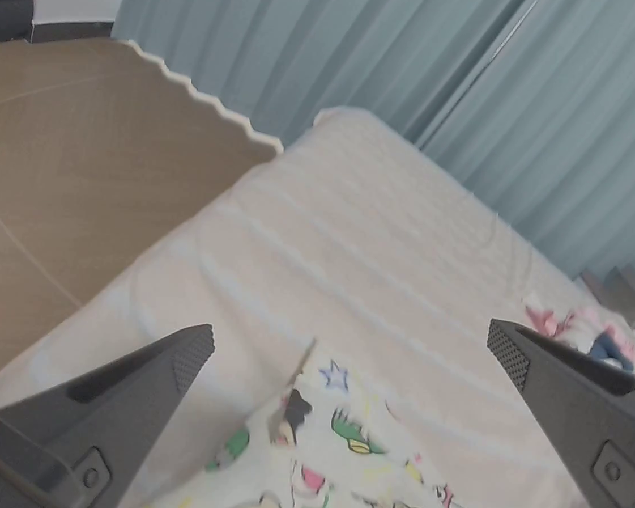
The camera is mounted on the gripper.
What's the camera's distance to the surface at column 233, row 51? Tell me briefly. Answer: Depth: 110.8 cm.
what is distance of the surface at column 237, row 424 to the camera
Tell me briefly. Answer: Roughly 19.1 cm.
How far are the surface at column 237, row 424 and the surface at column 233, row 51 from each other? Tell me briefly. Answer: Approximately 140.8 cm.
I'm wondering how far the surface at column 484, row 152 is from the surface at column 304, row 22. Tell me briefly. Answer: Straight line: 95.7 cm.
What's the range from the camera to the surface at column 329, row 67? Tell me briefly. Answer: Depth: 105.1 cm.
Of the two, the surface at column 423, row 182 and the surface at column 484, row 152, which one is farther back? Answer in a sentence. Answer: The surface at column 484, row 152 is the farther one.
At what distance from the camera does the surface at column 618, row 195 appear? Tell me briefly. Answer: Roughly 101.5 cm from the viewpoint.
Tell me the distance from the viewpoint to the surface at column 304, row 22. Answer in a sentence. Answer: I'd say 95.9 cm.
